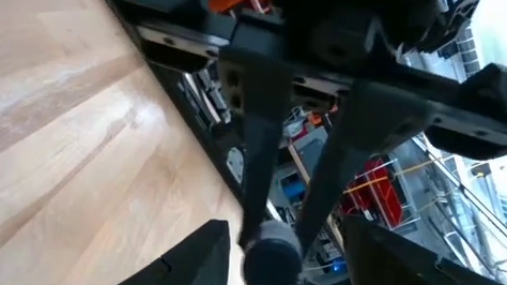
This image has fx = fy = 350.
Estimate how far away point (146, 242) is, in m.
0.347
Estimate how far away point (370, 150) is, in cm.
13.1
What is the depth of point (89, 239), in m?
0.282
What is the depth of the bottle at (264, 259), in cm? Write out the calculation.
Physical size ≈ 1.8 cm
Opposite edges: (243, 259), (302, 259)
Size in the image = 302 - 243 = 59 px
Depth = focal length · physical size / size in the image = 350 · 1.8 / 59 = 10.7 cm
